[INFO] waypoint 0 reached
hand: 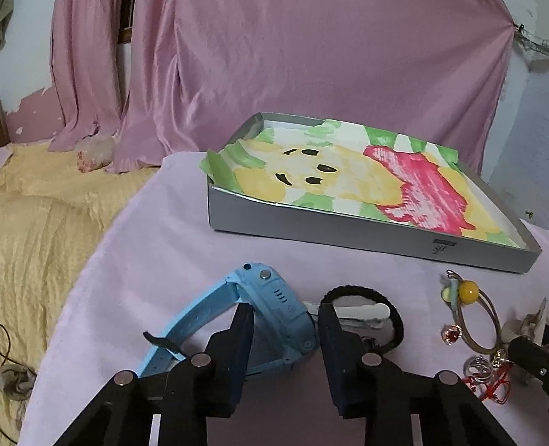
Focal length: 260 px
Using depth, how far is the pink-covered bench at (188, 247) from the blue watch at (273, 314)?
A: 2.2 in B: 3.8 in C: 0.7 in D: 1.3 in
B

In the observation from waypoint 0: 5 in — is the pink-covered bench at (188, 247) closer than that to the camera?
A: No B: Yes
A

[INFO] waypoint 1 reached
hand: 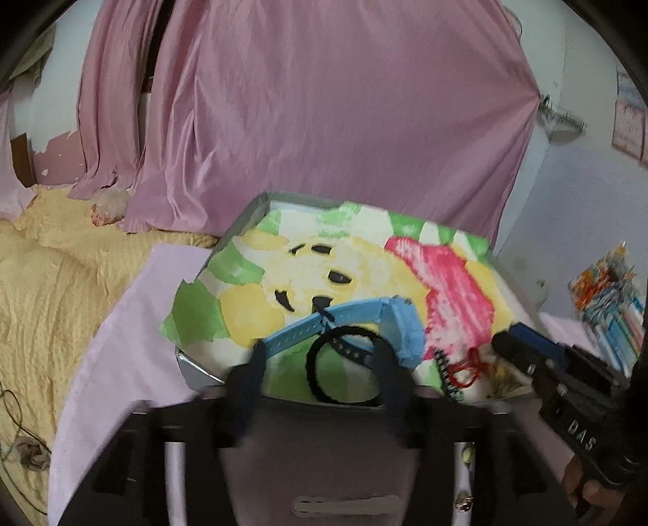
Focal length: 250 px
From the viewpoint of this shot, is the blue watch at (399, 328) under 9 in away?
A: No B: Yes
B

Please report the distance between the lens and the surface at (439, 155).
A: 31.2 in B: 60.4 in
A

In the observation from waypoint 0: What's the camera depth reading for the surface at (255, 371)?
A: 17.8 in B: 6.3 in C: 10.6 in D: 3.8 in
D

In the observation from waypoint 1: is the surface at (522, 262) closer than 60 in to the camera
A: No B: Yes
B

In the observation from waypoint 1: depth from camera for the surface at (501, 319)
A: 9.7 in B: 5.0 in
A

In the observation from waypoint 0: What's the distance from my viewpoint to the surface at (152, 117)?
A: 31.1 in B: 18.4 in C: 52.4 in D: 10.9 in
A

